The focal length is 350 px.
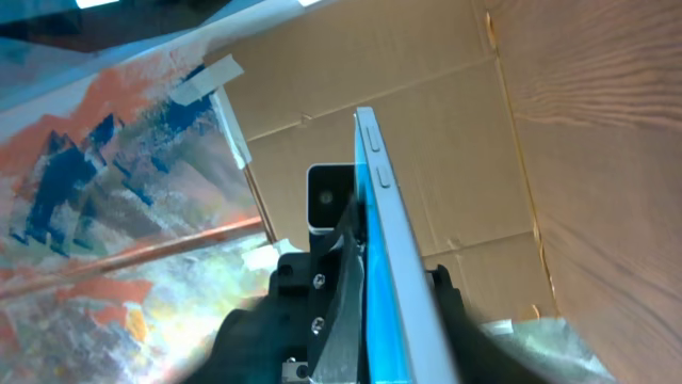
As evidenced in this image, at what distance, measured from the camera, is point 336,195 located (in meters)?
0.210

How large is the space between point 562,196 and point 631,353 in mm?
241

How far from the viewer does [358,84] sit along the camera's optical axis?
730 mm

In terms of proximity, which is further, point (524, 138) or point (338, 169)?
point (524, 138)

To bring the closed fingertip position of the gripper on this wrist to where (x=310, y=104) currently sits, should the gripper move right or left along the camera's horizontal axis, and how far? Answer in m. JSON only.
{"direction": "left", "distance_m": 0.059}

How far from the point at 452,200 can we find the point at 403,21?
386 mm

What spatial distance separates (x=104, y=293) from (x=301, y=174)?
2.220 feet

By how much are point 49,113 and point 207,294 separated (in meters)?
0.600

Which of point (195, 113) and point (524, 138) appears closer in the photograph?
point (524, 138)

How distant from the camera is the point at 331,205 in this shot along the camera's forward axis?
20.8 centimetres

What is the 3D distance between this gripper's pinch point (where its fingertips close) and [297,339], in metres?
0.077

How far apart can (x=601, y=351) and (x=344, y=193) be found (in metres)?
0.646

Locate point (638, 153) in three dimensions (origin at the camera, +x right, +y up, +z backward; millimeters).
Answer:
(309, 38, -352)

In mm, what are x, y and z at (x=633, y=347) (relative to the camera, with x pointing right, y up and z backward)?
(408, -216, -473)

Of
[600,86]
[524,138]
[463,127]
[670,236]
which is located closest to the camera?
[670,236]

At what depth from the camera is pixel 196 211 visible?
0.857 metres

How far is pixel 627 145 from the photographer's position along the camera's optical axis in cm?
36.6

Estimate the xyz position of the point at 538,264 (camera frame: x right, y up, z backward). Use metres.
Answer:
(0.449, -0.165, -0.768)

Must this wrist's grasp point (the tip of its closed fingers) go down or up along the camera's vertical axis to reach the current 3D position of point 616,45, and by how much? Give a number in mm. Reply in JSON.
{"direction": "up", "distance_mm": 179}

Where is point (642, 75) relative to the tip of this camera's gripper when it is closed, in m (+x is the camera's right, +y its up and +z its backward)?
(0.282, 0.141, -0.222)

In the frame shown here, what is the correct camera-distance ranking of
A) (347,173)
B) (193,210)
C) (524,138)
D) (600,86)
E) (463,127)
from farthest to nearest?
(193,210), (463,127), (524,138), (600,86), (347,173)

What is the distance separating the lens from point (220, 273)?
2.917 feet

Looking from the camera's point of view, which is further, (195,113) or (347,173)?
(195,113)

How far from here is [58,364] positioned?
104.1 centimetres

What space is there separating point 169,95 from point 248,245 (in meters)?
0.398

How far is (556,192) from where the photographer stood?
0.587 metres

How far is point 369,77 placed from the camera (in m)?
0.724
